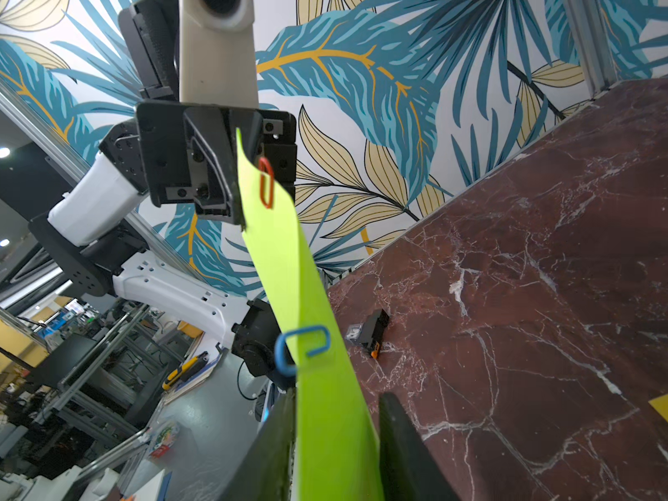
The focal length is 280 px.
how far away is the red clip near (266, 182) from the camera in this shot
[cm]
It's about 10.5 centimetres away.
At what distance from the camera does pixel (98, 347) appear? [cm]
Around 187.6 centimetres.
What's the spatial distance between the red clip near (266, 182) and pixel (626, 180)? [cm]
Approximately 49.2 centimetres.
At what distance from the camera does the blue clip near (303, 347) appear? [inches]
Estimated at 3.1 inches.
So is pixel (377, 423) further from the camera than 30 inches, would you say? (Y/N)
N
